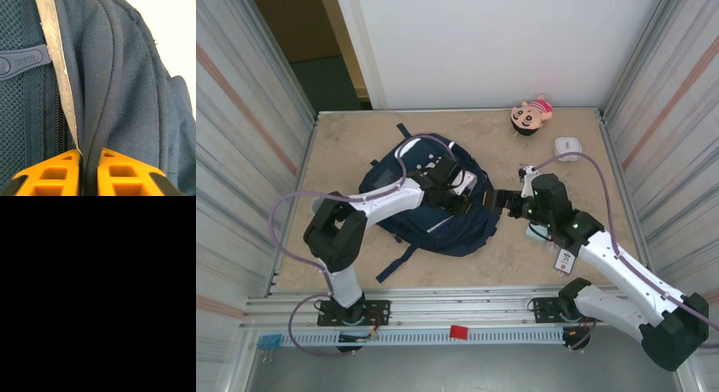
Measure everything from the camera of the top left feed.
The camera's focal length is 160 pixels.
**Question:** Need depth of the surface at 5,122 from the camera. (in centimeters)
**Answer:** 10.1 cm

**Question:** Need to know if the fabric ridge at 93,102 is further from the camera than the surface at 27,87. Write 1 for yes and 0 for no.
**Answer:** 0

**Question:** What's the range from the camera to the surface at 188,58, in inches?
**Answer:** 8.1 in

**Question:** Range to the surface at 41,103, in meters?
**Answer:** 0.101 m

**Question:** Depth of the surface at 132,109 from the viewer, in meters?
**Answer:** 0.106 m

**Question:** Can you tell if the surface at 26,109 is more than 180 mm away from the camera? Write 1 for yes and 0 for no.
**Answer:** 0

